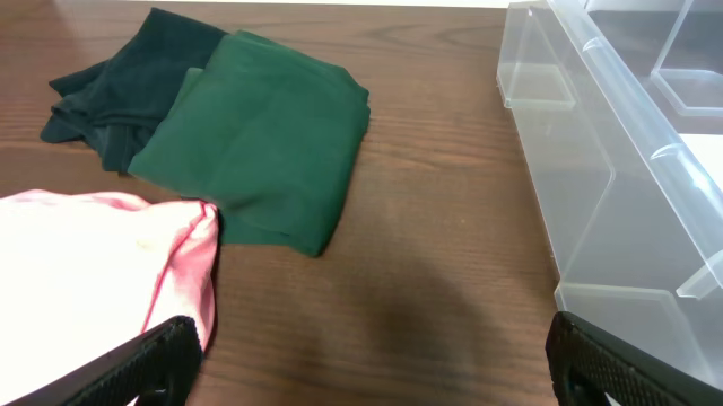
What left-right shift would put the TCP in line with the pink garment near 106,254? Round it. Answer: left: 6 inches
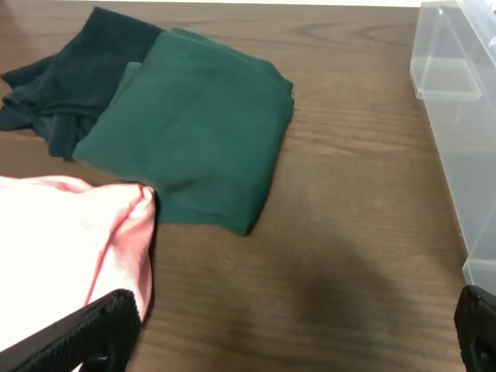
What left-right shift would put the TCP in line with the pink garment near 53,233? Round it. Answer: left: 6 inches
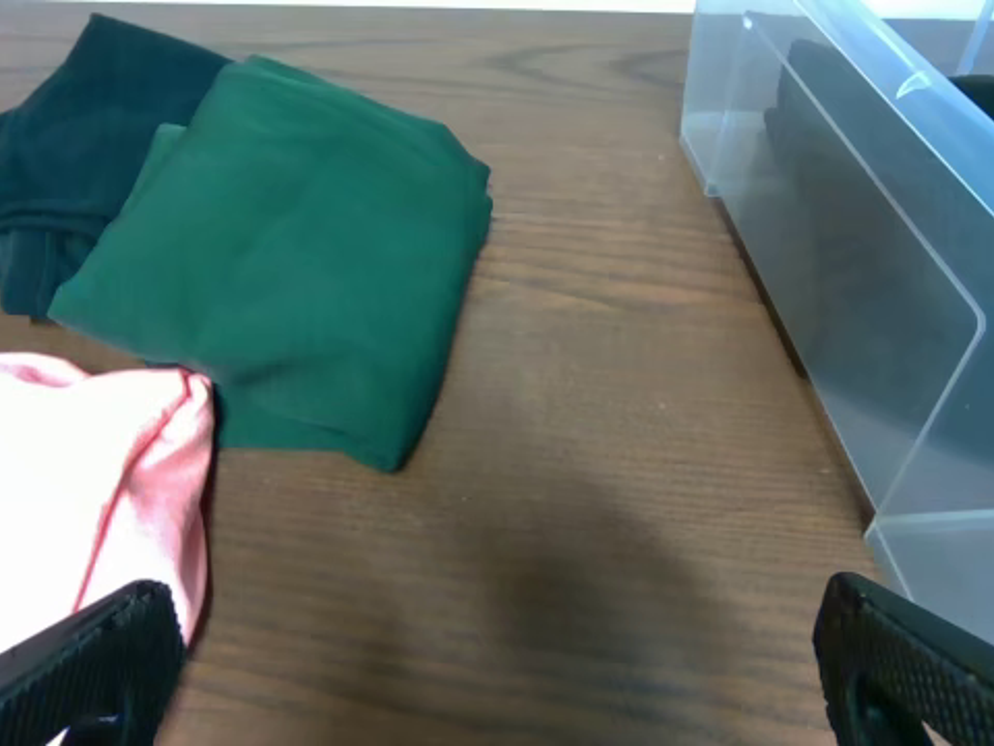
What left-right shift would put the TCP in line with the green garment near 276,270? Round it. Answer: left: 3 inches
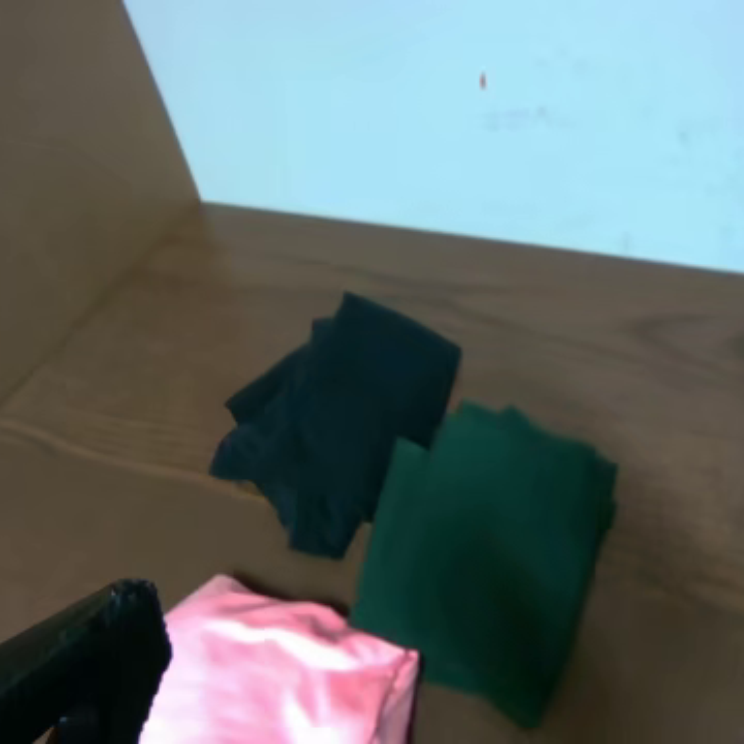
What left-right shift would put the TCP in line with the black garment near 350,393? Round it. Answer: left: 4 inches
